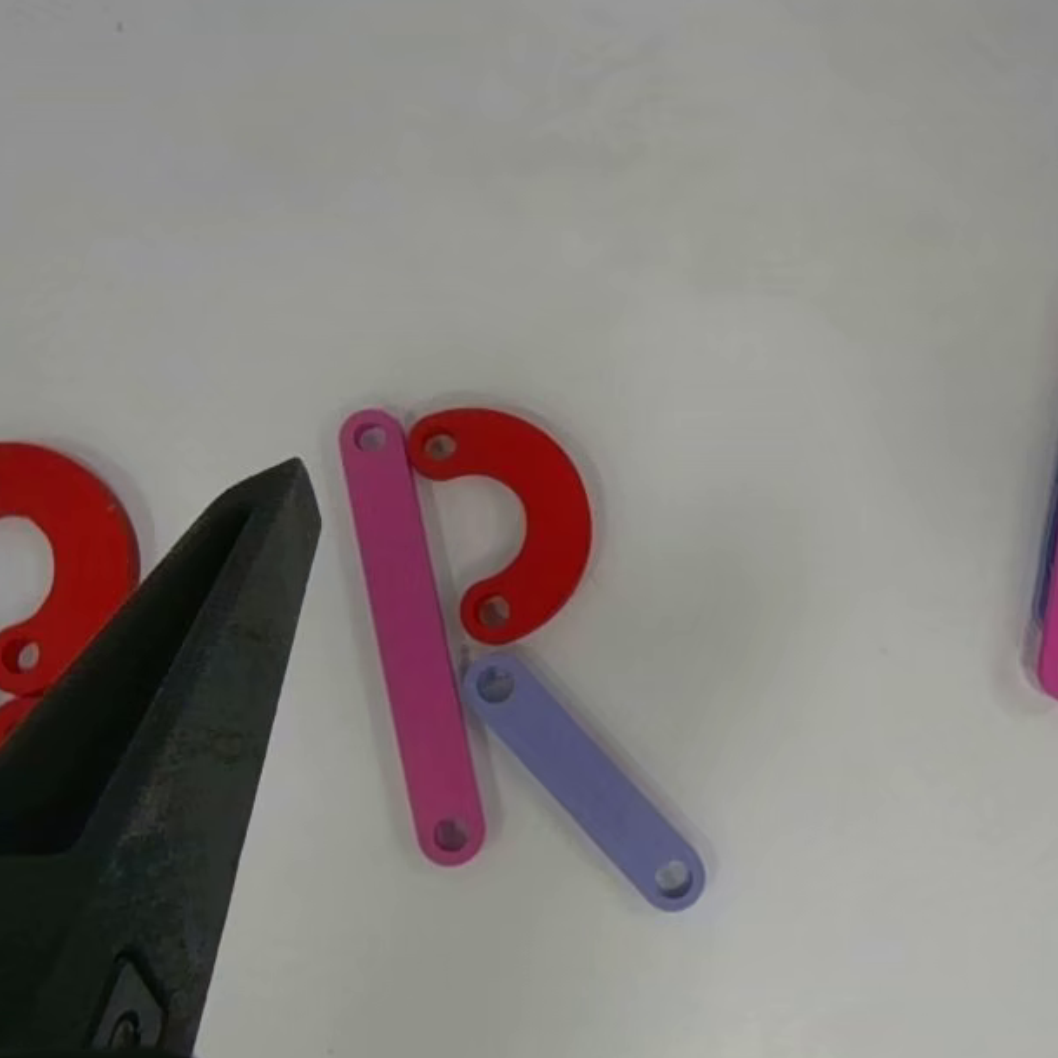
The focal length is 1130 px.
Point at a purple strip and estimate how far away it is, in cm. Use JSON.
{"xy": [582, 784], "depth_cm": 30.7}
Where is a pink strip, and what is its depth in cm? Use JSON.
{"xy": [409, 636], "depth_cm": 31.2}
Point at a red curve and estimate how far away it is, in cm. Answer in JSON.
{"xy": [562, 520], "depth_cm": 32.5}
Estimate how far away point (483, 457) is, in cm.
32.9
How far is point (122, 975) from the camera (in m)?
0.075
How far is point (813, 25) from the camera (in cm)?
37.6
